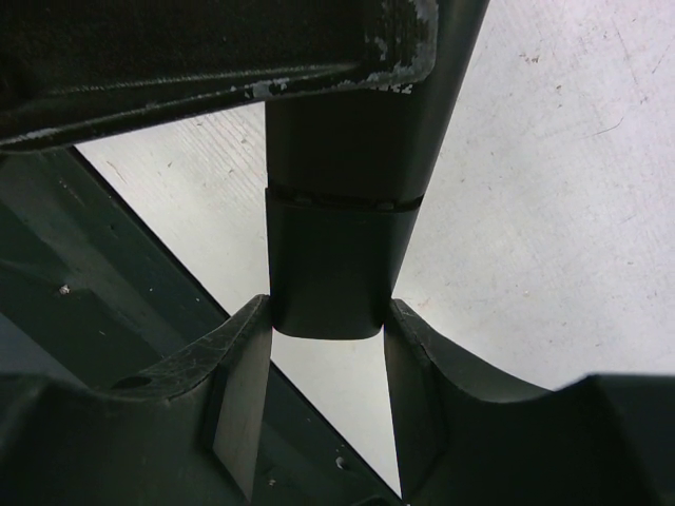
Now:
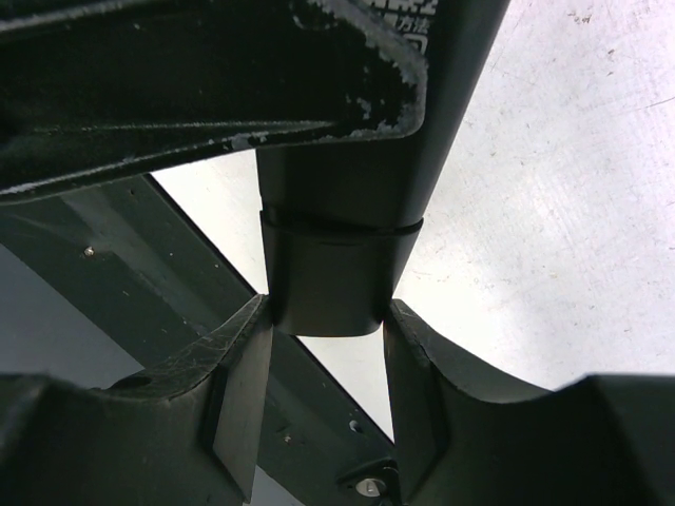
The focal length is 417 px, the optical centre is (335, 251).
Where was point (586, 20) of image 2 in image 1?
[535, 60]
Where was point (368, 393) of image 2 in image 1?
[354, 427]
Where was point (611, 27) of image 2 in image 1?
[556, 66]
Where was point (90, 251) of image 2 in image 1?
[65, 289]
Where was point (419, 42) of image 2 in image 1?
moved
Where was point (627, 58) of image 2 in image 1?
[572, 92]
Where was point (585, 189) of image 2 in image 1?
[548, 210]
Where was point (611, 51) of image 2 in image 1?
[558, 86]
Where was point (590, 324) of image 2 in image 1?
[564, 340]
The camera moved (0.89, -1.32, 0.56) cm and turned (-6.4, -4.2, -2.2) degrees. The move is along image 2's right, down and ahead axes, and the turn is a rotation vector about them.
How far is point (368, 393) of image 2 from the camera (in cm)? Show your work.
Match in image 1: (354, 427)
Lens distortion: small
Corrected for the turn = (354, 427) rotated by (6.4, 4.2, 2.2) degrees = (378, 376)
Shift in y = 376 - 393 = -17 px
Pixels from centre = 376 - 251 = 125 px
Depth = (focal length × move down - pixels from centre × move ahead) / shift = (417 × (-1.32) - 125 × 0.56) / (-17) = (-550.44 - 70) / (-17) = -620.44 / (-17) = 36.5 cm
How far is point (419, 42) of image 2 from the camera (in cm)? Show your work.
Match in image 1: it moved, so can't triangulate
Depth ≈ 5.8 cm
